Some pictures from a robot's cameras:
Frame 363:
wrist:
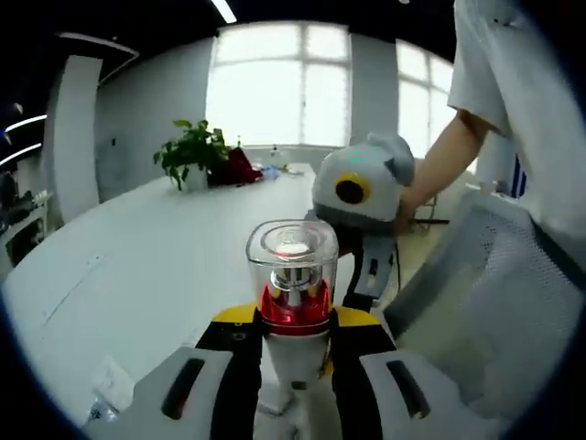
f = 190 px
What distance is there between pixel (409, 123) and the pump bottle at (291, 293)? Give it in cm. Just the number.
283.8
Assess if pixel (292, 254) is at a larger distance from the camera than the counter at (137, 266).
No.
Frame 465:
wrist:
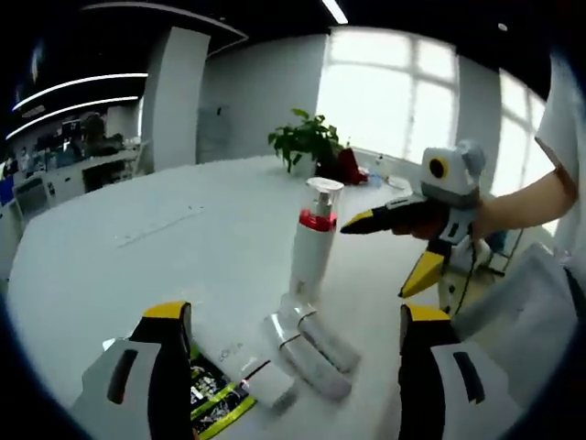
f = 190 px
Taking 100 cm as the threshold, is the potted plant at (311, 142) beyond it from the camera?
No.
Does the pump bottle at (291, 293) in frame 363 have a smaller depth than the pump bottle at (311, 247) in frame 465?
Yes.
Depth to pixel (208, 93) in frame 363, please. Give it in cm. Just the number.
193.0
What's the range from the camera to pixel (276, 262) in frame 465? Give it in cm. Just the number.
33.5
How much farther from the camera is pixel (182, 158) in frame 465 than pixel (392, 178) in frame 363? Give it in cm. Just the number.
229.2
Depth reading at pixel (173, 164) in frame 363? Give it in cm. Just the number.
72.1
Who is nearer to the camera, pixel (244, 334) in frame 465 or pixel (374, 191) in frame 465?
pixel (244, 334) in frame 465
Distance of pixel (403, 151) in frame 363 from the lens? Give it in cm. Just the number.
13.6
